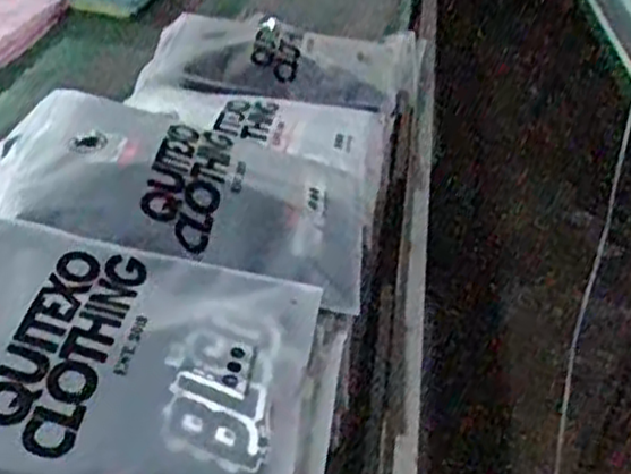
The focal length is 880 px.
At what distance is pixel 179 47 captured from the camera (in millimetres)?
1211

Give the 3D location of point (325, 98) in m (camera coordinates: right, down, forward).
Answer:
(0.013, -0.174, 1.100)

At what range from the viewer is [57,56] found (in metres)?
1.511

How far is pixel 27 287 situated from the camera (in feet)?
2.053

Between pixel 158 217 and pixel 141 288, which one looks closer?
pixel 141 288

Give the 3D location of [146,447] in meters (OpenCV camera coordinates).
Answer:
(-0.106, 0.132, 0.547)

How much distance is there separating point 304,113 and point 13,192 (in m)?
0.411

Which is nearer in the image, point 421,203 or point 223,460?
point 223,460

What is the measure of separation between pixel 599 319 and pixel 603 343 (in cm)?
2.8

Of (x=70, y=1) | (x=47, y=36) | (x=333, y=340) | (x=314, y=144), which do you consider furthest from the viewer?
(x=70, y=1)

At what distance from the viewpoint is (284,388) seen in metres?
0.603

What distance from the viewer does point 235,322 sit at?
2.084ft

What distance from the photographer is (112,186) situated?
74.8cm

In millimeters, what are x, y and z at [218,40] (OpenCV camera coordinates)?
(-129, -261, 1160)

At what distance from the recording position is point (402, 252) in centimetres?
107.1

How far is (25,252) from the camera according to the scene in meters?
0.653

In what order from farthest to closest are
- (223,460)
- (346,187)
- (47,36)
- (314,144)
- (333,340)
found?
1. (47,36)
2. (314,144)
3. (346,187)
4. (333,340)
5. (223,460)

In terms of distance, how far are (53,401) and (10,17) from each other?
4.019 feet

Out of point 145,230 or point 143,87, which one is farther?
point 143,87

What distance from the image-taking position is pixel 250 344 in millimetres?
624

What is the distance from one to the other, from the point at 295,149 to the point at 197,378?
0.434 meters

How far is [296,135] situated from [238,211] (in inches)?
10.45
